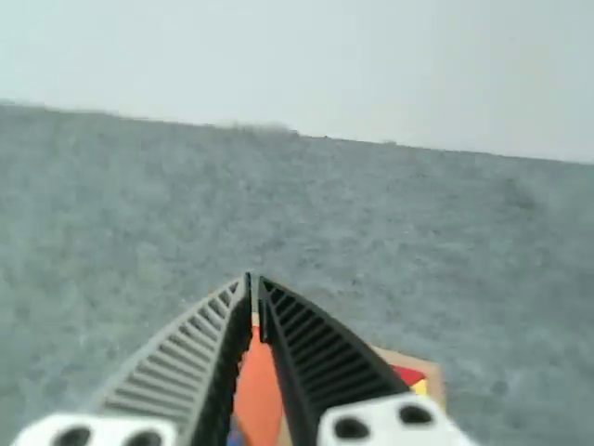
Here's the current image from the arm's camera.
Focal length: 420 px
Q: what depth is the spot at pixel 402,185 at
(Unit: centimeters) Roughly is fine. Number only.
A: 39
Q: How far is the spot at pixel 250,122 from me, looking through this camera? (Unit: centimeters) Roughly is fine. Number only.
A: 43
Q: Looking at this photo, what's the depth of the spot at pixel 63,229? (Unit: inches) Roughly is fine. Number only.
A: 11
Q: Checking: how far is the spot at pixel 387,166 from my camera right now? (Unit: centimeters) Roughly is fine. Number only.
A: 41
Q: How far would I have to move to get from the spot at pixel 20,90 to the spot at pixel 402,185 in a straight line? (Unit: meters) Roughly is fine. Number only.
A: 0.38
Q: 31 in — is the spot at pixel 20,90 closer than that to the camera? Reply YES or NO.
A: YES.
